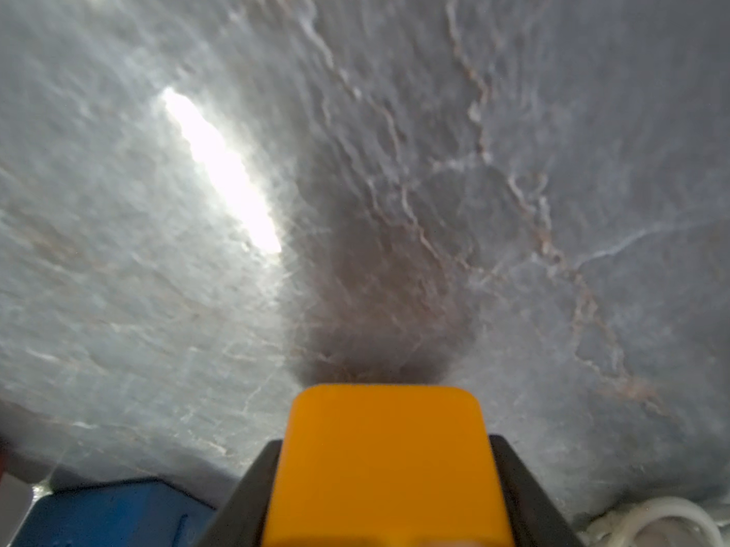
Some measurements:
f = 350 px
Which one is less deep in the scene, point (233,363) or point (294,449)? -> That would be point (294,449).
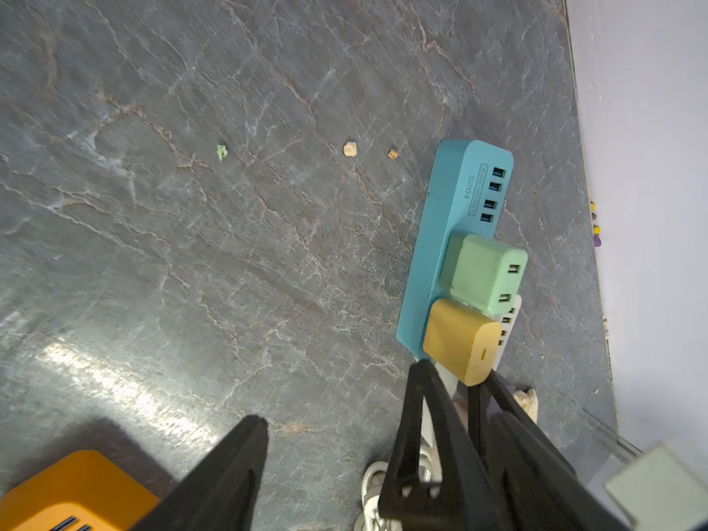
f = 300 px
Which one is less deep in the scene, point (301,219) or point (667,239)? -> That would be point (301,219).
